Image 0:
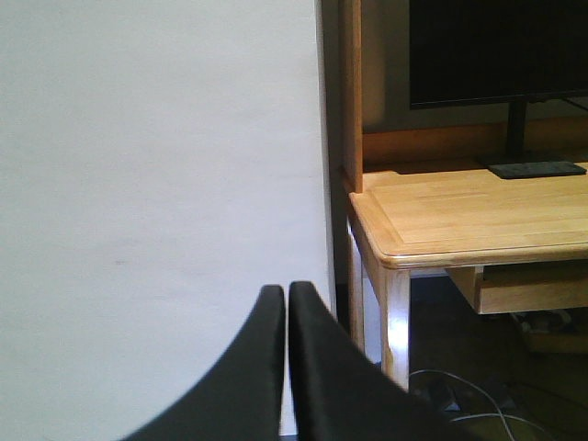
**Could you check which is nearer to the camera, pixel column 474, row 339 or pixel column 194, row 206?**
pixel column 194, row 206

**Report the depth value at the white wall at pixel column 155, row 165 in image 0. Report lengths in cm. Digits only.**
90.7

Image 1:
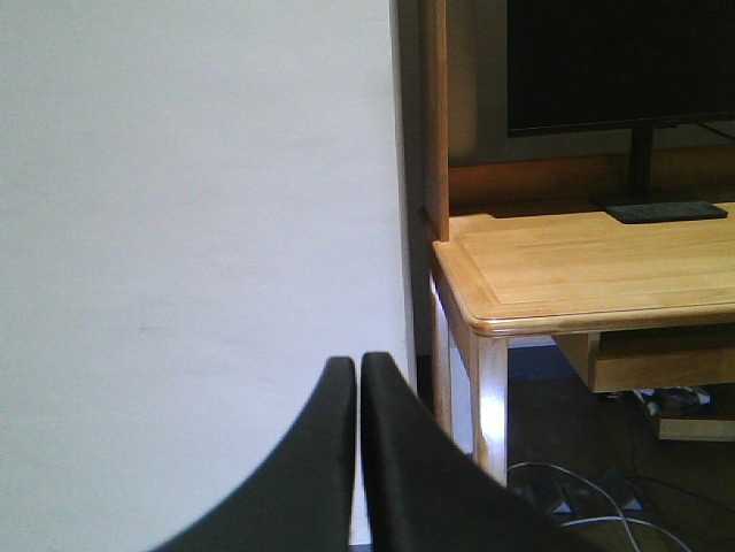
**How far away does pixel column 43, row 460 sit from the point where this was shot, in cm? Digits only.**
106.1

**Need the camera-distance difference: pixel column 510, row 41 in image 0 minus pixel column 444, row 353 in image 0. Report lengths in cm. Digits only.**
-62.9

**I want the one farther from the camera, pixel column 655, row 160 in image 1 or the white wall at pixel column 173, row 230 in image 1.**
pixel column 655, row 160 in image 1

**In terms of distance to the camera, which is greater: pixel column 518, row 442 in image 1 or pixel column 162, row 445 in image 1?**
pixel column 518, row 442 in image 1

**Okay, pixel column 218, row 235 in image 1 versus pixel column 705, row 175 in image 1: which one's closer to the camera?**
pixel column 218, row 235 in image 1

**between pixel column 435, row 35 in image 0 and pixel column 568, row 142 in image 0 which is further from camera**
pixel column 568, row 142 in image 0

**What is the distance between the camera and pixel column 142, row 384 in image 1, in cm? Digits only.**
100.9

